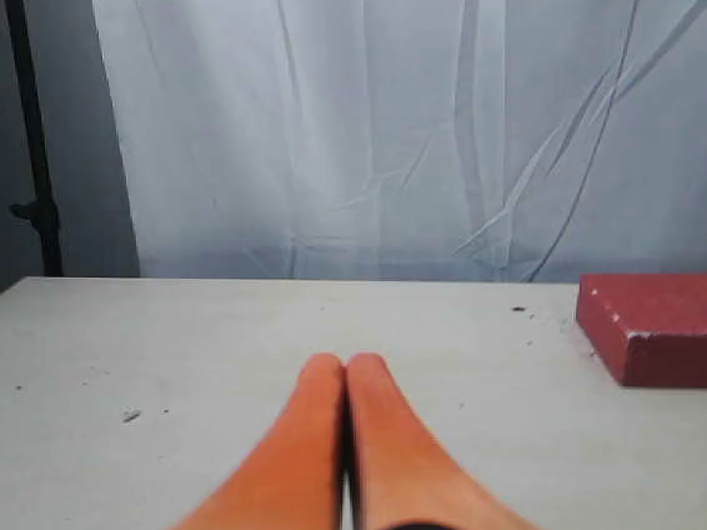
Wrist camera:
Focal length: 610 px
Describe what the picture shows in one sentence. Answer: Two orange gripper fingers point over a marked white table with a red block at its right side, in front of a wrinkled pale sheet and a black pole.
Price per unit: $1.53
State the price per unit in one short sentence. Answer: The price per unit is $1.53.
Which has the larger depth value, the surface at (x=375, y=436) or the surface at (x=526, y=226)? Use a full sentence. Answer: Of the surface at (x=375, y=436) and the surface at (x=526, y=226), the one farther from the camera is the surface at (x=526, y=226).
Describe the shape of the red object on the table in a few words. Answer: A rectangular block
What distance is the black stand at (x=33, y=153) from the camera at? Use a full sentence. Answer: The photo places the black stand at (x=33, y=153) at a depth of 73 centimeters.
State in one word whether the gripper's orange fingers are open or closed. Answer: Closed
